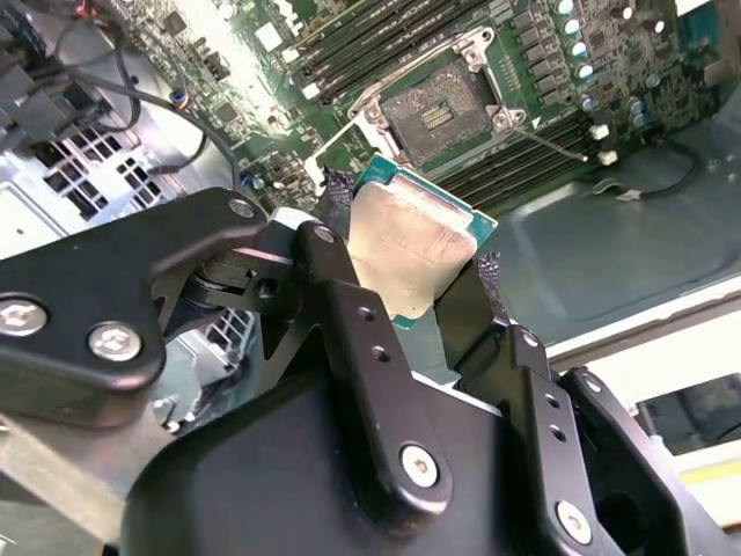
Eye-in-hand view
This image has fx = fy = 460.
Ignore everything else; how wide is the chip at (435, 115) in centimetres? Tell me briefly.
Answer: Probably around 5.8 cm.
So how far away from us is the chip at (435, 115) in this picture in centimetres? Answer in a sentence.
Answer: The chip at (435, 115) sits about 30.3 cm away.
